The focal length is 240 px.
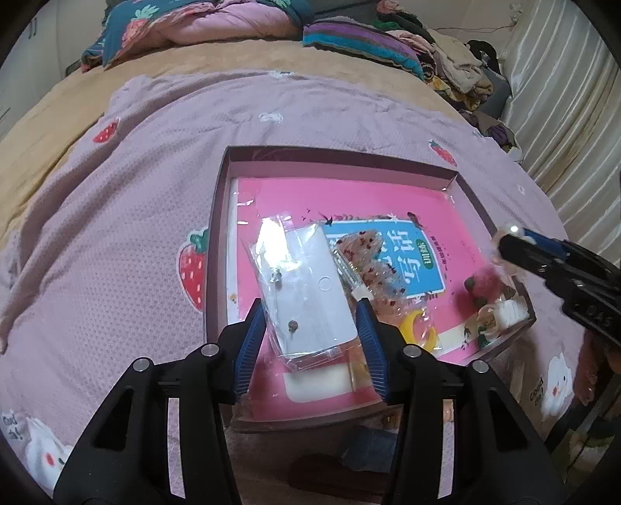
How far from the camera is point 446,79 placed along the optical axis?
114.1 cm

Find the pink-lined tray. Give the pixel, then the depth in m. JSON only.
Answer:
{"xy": [334, 155], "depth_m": 0.240}

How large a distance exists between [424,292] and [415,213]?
0.10 meters

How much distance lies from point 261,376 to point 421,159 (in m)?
0.36

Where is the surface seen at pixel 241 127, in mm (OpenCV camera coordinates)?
(-89, -154, 272)

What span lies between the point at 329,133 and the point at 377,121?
130mm

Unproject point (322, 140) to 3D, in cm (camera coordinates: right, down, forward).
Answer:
(1.6, -14.1, 29.0)

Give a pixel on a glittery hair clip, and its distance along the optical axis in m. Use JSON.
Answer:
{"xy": [369, 260], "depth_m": 0.174}

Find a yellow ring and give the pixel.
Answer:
[417,330]

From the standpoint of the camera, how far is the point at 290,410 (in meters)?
0.13

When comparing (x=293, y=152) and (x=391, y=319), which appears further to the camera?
(x=293, y=152)

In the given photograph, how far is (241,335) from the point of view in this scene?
87 mm

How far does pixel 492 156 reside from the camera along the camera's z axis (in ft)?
1.52

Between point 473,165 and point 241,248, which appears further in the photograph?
point 473,165

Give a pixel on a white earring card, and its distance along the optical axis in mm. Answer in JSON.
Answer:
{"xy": [307, 295], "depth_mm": 114}

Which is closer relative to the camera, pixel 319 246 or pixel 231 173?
pixel 319 246

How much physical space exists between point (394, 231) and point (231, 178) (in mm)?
172

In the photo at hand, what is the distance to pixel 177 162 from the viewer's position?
0.21 metres

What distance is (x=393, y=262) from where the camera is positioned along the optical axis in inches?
8.21

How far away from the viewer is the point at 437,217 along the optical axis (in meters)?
0.27

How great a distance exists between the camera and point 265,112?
30.5 centimetres
